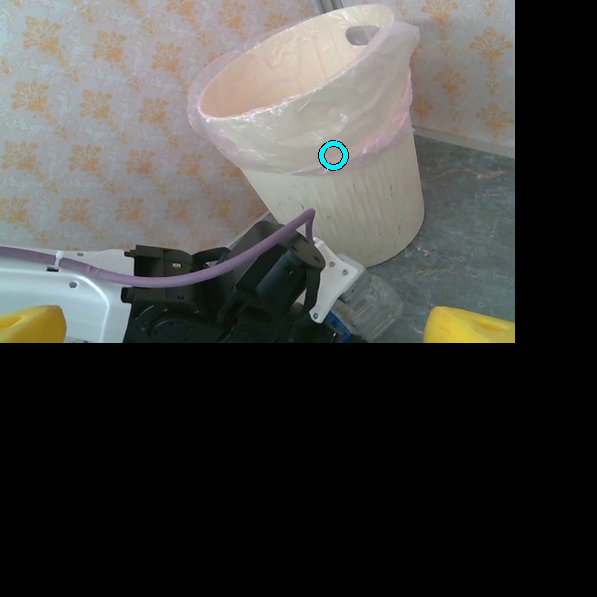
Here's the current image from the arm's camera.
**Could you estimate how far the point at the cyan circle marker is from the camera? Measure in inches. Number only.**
15.2

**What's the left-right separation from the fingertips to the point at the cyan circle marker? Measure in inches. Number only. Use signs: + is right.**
3.7

